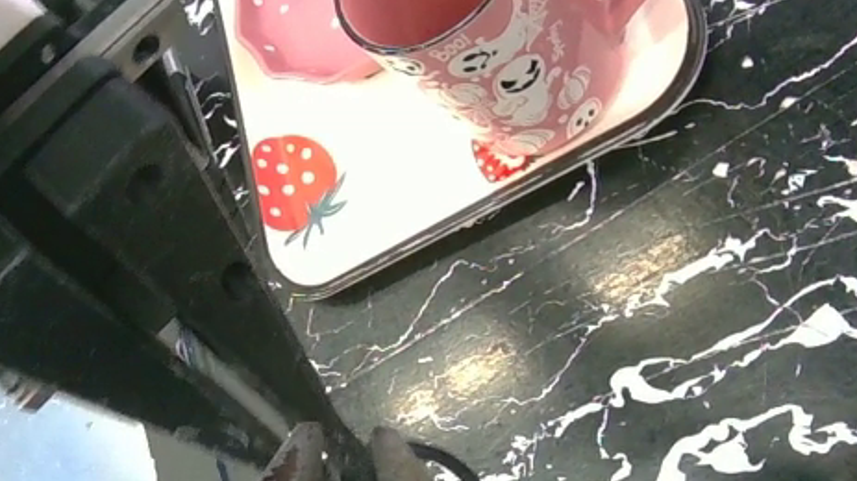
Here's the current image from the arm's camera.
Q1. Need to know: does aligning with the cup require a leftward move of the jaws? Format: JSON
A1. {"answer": false}

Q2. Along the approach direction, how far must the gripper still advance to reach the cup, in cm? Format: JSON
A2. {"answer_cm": 18.5}

